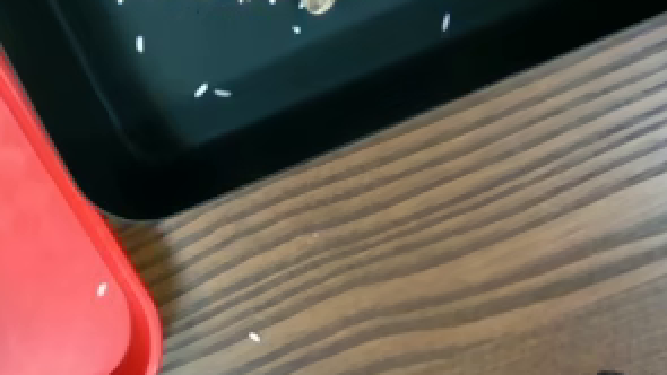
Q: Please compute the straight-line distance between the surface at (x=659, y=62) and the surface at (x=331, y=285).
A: 14.9 cm.
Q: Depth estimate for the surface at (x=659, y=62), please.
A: 28.3 cm.
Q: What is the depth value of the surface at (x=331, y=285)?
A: 30.7 cm.
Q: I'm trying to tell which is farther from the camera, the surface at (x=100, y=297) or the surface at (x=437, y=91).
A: The surface at (x=100, y=297).
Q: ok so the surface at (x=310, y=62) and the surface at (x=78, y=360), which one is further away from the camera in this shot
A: The surface at (x=78, y=360).
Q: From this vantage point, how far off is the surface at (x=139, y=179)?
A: 27.2 cm.
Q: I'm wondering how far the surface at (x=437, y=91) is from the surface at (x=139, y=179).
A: 11.4 cm.
